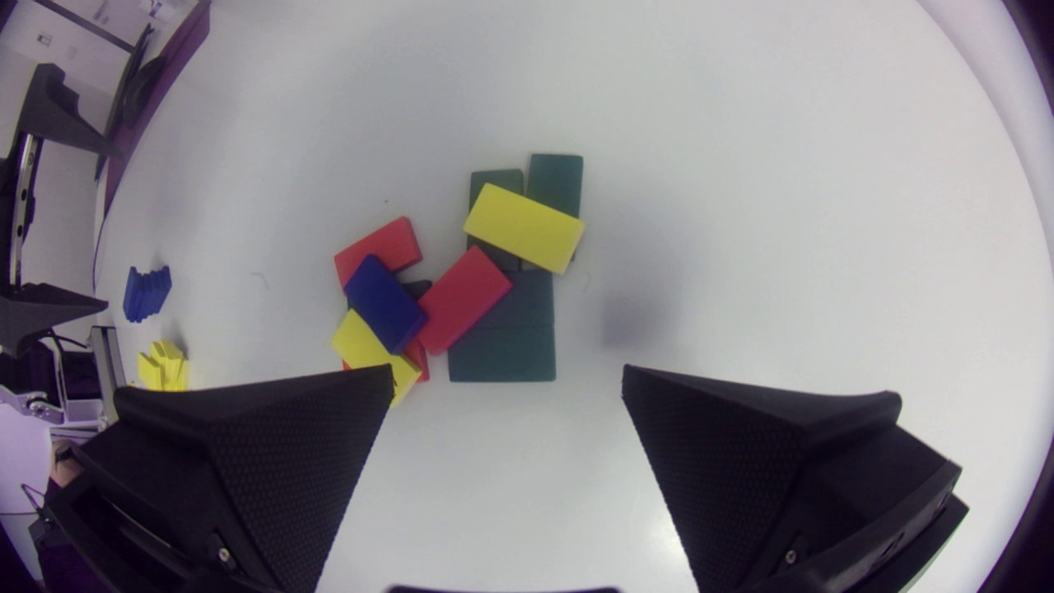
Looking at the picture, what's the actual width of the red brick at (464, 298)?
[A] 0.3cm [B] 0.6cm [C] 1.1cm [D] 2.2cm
D
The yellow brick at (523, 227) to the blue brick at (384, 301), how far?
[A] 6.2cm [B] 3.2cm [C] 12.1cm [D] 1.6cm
A
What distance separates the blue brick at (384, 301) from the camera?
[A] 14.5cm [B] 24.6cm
A
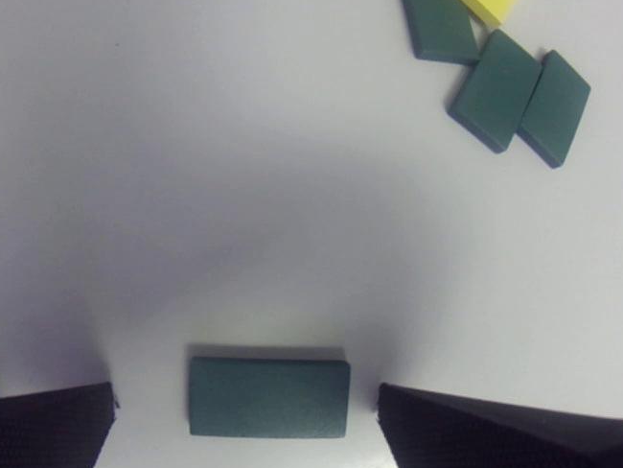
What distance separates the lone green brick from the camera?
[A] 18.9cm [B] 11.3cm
B
